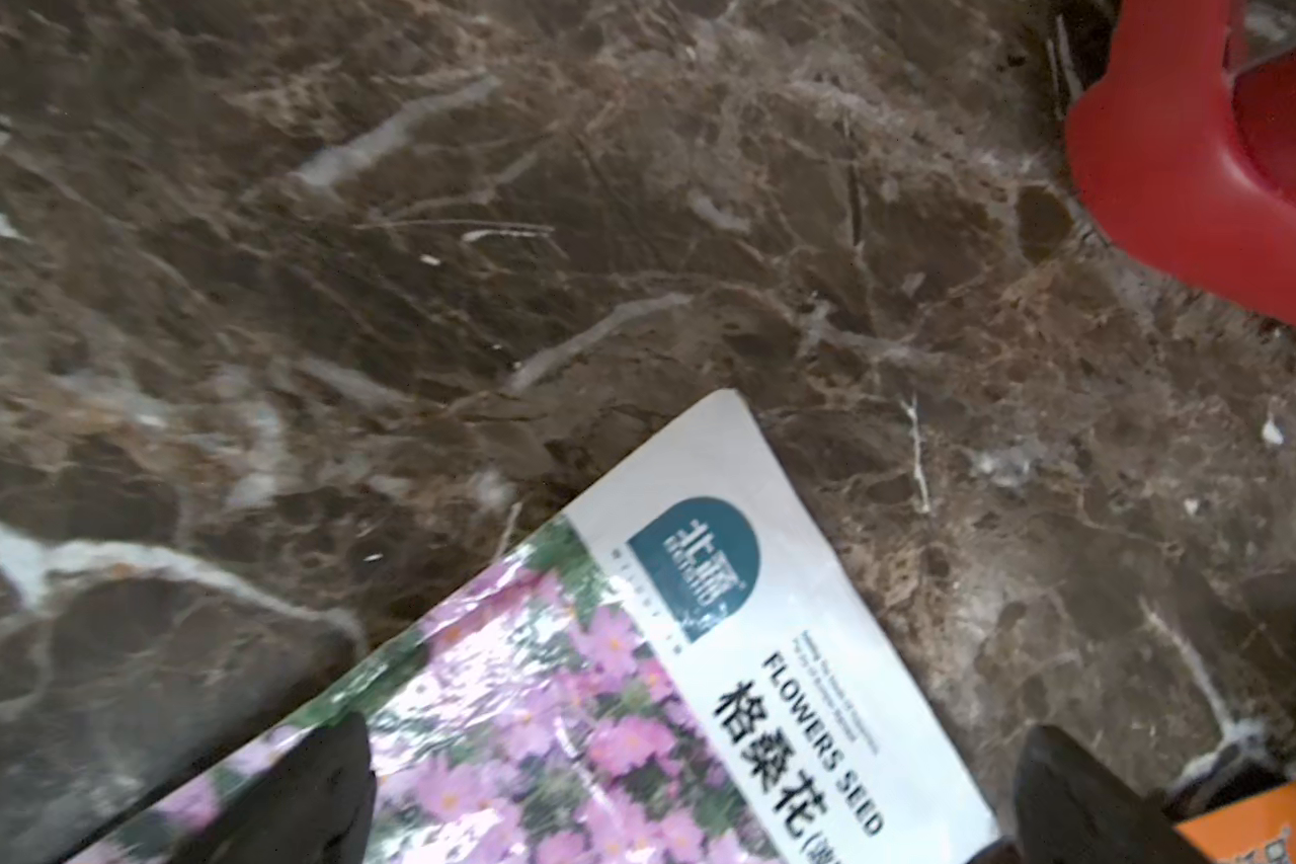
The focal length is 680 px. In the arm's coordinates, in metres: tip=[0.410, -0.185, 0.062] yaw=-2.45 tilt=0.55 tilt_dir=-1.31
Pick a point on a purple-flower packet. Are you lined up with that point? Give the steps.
Purple-flower packet: at (614, 722)
Going straight down, the gripper lands at: (629, 653)
Gap right in the picture ≈ -0.003 m
Gap up in the picture ≈ -0.013 m
Picture right, in the arm's axes = (cos(yaw), sin(yaw)) = (cos(-2.45), sin(-2.45)) = (-0.770, -0.638)
Picture up, in the arm's axes = (-sin(yaw), cos(yaw)) = (0.638, -0.770)
Move = gap right × picture right + gap up × picture up = -0.003 × (-0.770, -0.638) + (-0.013) × (0.638, -0.770) = (-0.006, 0.012) m
Goal = tip + move = (0.410, -0.185) + (-0.006, 0.012) = (0.404, -0.173) m
Distance to move = √((-0.006)² + 0.012²) = 0.013 m
Lined up (within 0.02 m)? 0.013 < 0.02, so yes
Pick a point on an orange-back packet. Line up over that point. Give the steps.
Orange-back packet: at (1264, 826)
Going straight down, the gripper lands at: (629, 653)
Gap right in the picture ≈ 0.159 m
Gap up in the picture ≈ -0.053 m
Picture right, in the arm's axes = (cos(yaw), sin(yaw)) = (cos(-2.45), sin(-2.45)) = (-0.770, -0.638)
Picture up, in the arm's axes = (-sin(yaw), cos(yaw)) = (0.638, -0.770)
Move = gap right × picture right + gap up × picture up = 0.159 × (-0.770, -0.638) + (-0.053) × (0.638, -0.770) = (-0.156, -0.061) m
Goal = tip + move = (0.410, -0.185) + (-0.156, -0.061) = (0.254, -0.246) m
Distance to move = √((-0.156)² + (-0.061)²) = 0.168 m
Already lined up (within 0.02 m)? 0.168 ≥ 0.02, so no
